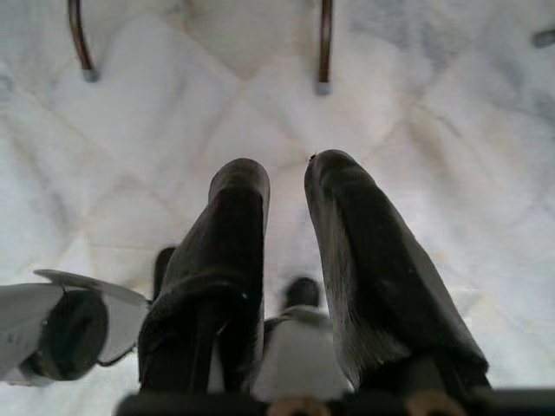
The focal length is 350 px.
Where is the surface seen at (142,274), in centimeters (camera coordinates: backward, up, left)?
(-66.2, -13.4, 24.9)

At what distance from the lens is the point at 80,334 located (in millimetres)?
322

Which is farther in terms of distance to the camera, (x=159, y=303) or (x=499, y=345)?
(x=499, y=345)

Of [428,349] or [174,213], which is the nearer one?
[428,349]

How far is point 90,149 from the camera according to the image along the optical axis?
2.229ft

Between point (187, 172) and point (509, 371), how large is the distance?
679 mm

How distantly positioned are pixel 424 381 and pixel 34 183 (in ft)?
2.62

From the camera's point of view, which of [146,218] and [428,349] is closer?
[428,349]

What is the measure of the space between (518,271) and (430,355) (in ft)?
2.23

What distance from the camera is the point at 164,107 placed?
67.0 cm

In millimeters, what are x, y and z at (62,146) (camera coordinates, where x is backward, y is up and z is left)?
(-684, 112, 414)

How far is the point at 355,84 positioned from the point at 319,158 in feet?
1.95

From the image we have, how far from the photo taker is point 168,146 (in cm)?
66.6

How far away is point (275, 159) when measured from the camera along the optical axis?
64.9 centimetres

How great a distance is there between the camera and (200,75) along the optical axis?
0.67 m

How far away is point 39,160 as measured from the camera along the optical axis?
2.256ft

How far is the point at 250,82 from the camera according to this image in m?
0.66

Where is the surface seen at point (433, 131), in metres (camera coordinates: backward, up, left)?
(-0.631, 0.130, -0.286)

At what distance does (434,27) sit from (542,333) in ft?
1.90

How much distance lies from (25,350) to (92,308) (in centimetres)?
6.9

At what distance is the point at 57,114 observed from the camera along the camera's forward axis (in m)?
0.69
